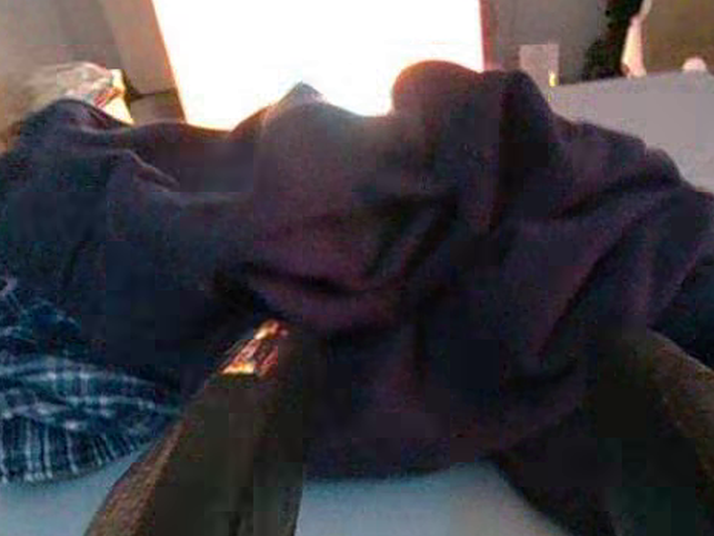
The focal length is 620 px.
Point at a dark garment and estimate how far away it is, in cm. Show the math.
Pixel: (459, 238)
Endpoints: (385, 473), (453, 66)
Size in pixels = sqrt((453 - 385)^2 + (473 - 66)^2) = 413 px
True size: about 12.8 cm
Distance from the camera = focal length * true size / size in pixels = 620 * 12.8 / 413 = 19.2 cm
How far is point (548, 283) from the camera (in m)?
0.165
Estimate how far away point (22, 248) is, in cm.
21.7
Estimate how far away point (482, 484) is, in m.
0.196
